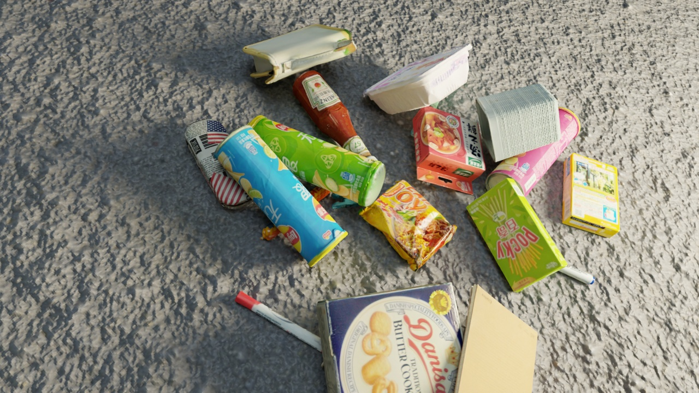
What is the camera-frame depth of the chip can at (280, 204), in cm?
70.8
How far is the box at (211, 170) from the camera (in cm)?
77.0
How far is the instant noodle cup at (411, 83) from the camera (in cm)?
85.7
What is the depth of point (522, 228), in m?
0.759
